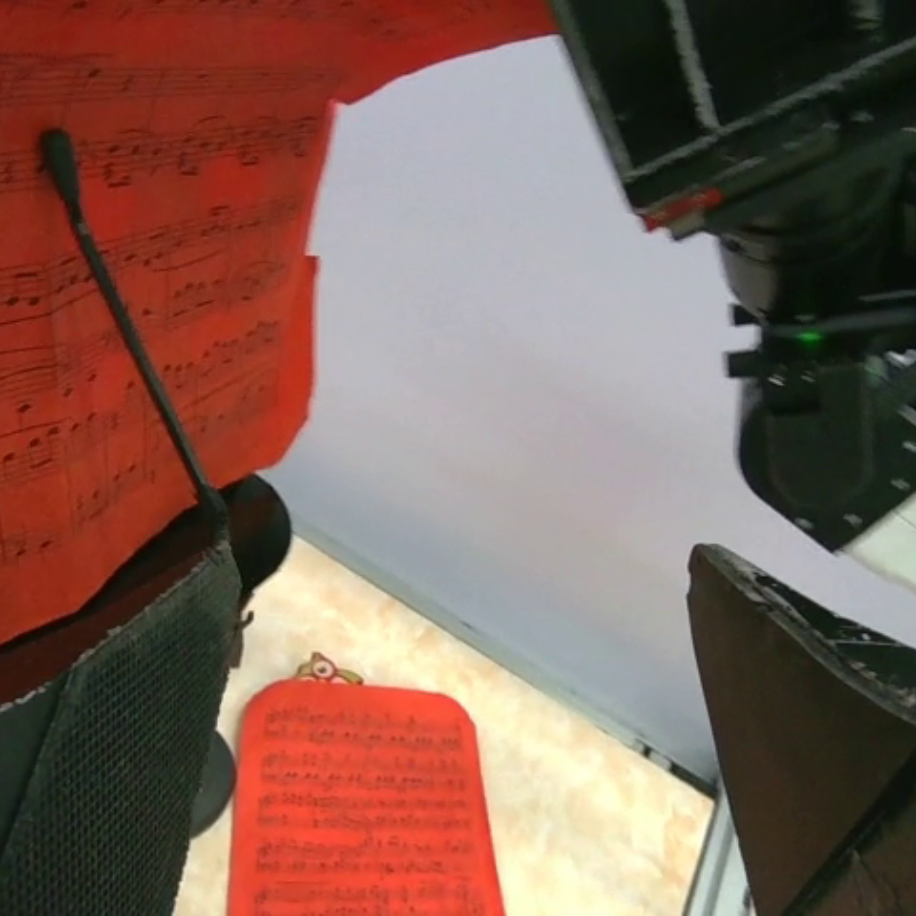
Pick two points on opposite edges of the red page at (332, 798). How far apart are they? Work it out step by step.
True size ≈ 20.5 cm
Endpoints: (237, 798), (483, 798)
Size in the image = 483 - 237 = 246 px
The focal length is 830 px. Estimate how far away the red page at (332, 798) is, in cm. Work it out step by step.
Distance from the camera = focal length × true size / size in the image = 830 × 20.5 / 246 = 69.2 cm
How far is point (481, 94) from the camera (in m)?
0.684
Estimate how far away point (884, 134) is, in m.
0.197
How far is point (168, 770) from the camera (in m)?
0.112
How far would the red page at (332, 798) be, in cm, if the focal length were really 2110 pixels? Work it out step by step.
Distance from the camera = focal length × true size / size in the image = 2110 × 20.5 / 246 = 175.8 cm
